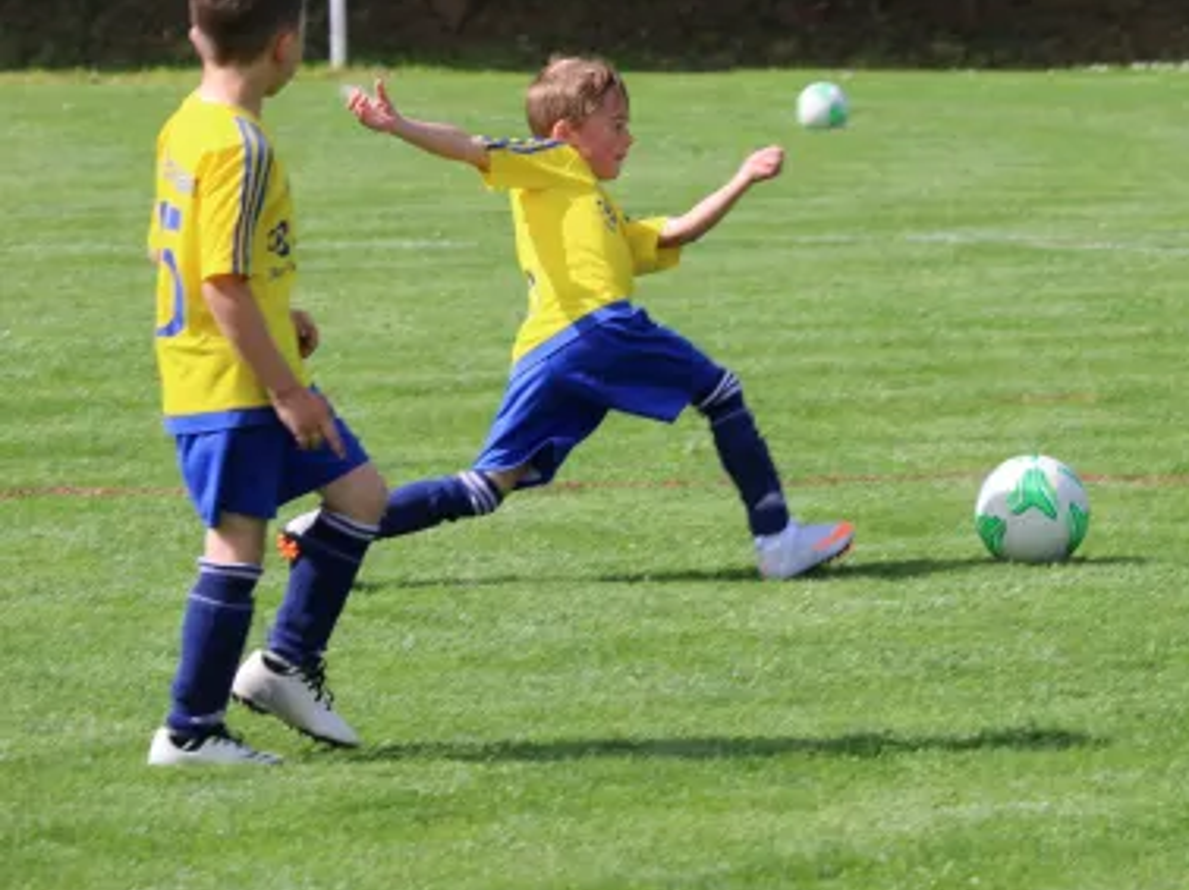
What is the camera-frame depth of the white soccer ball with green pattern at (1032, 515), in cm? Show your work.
Edge pixels: (974, 510), (1091, 510)
True size across the view ≈ 29.1 cm
Size in pixels = 1091 - 974 = 117 px
Focal length ≈ 6320 px
Depth = focal length * true size / size in pixels = 6320 * 29.1 / 117 = 1571.9 cm
